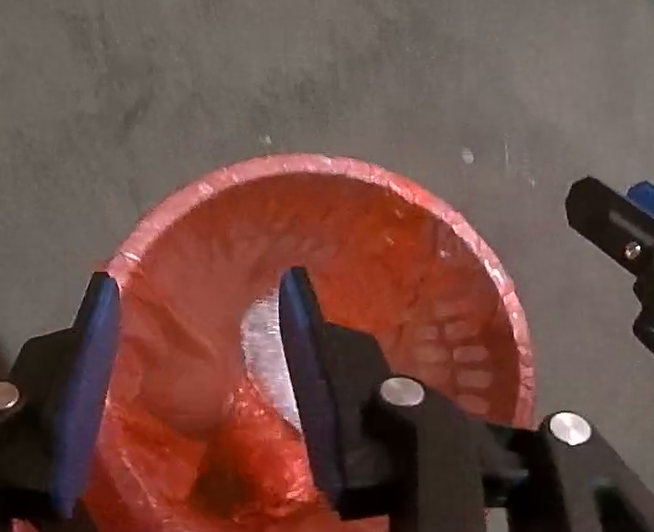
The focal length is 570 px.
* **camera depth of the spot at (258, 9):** 82.6 cm
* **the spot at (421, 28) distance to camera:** 90.5 cm
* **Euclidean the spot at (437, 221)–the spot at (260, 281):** 16.5 cm
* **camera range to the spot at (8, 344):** 52.8 cm
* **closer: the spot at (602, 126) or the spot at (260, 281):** The spot at (260, 281)
